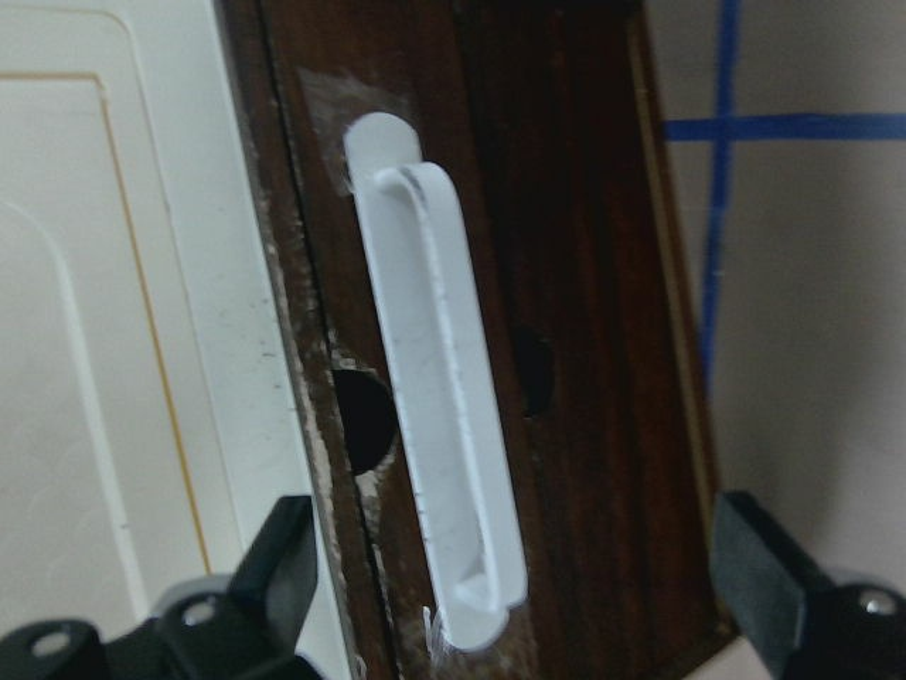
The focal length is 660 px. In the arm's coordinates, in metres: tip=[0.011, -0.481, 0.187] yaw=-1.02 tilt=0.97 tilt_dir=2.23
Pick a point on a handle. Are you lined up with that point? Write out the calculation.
Handle: at (440, 441)
Going straight down, the gripper lands: right of the image
Offset right in the image ≈ -0.084 m
Offset up in the image ≈ -0.027 m
Image right, in the arm's axes = (cos(yaw), sin(yaw)) = (cos(-1.02), sin(-1.02)) = (0.523, -0.852)
Image up, in the arm's axes = (-sin(yaw), cos(yaw)) = (0.852, 0.523)
Move = offset right × image right + offset up × image up = -0.084 × (0.523, -0.852) + (-0.027) × (0.852, 0.523) = (-0.067, 0.057) m
Goal = tip + move = (0.011, -0.481) + (-0.067, 0.057) = (-0.056, -0.424) m
Distance to move = √((-0.067)² + 0.057²) = 0.088 m
Lined up (within 0.02 m)? 0.088 ≥ 0.02, so no
